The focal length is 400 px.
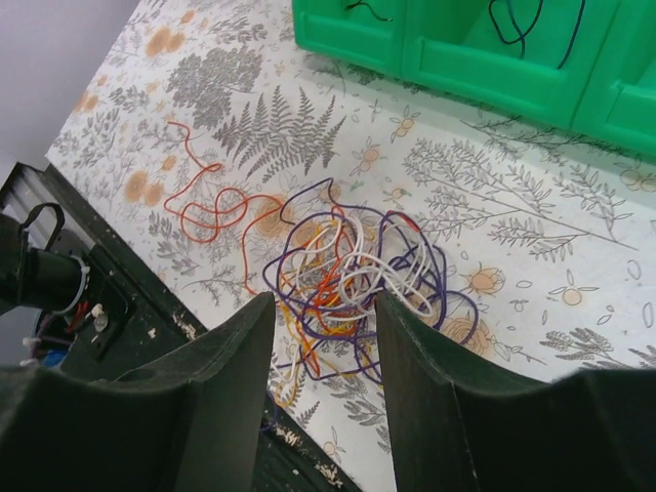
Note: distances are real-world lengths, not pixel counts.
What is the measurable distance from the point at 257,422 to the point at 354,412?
6.53 inches

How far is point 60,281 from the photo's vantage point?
0.418 metres

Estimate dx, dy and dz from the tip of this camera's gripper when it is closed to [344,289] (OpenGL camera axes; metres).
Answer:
(0.012, -0.006, -0.115)

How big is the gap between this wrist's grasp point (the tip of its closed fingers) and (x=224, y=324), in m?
0.048

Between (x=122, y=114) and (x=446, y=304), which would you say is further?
(x=122, y=114)

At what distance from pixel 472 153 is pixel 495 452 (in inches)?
10.16

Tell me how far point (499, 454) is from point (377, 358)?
224 mm

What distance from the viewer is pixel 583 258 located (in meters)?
0.228

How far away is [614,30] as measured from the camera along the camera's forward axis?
0.189m

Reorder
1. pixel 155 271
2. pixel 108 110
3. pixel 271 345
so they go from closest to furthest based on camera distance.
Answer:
1. pixel 271 345
2. pixel 155 271
3. pixel 108 110

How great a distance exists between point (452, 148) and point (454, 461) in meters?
0.258

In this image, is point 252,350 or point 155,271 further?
point 155,271

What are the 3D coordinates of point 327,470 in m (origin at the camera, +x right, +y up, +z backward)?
(-0.001, -0.151, -0.274)

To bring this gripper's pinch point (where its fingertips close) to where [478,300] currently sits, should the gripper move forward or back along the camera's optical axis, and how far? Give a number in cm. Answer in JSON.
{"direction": "forward", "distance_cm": 10.0}

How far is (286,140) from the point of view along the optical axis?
369 mm

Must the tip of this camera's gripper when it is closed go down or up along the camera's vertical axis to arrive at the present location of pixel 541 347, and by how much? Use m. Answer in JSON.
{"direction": "down", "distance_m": 0.036}

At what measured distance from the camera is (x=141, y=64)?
544 millimetres

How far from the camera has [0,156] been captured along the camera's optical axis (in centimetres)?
61.2

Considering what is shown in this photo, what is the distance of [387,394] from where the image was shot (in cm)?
12.1

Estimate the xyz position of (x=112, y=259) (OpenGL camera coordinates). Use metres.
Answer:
(-0.245, -0.011, -0.453)

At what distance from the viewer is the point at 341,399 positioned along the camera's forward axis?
274 mm

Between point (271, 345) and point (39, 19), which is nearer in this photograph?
point (271, 345)

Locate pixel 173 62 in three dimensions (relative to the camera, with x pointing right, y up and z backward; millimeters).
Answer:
(-196, 239, -506)

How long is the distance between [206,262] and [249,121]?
147 millimetres

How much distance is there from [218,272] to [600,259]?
0.287 meters

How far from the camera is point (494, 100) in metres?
0.249

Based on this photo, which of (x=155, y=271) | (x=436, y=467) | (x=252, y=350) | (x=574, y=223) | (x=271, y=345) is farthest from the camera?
(x=155, y=271)
